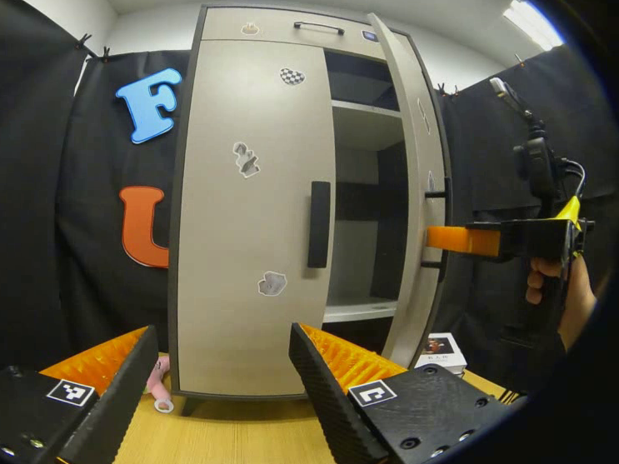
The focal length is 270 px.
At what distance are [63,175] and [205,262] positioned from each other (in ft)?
2.577

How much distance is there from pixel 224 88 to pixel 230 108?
0.047 m

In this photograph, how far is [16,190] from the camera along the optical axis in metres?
0.398

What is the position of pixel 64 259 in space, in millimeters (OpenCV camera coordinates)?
(-894, 144, 680)

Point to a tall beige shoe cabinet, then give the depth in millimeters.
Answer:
(247,27), 377 millimeters

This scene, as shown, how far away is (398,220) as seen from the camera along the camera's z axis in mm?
679

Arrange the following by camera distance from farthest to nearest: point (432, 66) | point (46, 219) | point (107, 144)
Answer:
point (432, 66)
point (107, 144)
point (46, 219)

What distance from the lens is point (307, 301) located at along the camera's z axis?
433 mm

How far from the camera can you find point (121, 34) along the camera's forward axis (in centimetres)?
64.3

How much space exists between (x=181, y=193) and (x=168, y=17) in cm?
117.7

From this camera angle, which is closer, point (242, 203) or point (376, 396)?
point (376, 396)

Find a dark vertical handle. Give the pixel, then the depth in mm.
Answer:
(319, 224), 393 mm

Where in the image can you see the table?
[217, 451]

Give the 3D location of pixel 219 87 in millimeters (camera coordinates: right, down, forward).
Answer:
(-136, -278, 368)

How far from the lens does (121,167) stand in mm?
751

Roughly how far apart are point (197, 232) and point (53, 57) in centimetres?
90.5

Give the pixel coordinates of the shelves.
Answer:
(363, 160)

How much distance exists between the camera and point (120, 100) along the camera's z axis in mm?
706

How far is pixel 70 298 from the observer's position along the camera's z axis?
2.321 ft

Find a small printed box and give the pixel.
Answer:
(438,350)

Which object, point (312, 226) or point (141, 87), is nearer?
point (312, 226)

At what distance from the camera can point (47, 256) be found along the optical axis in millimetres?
559
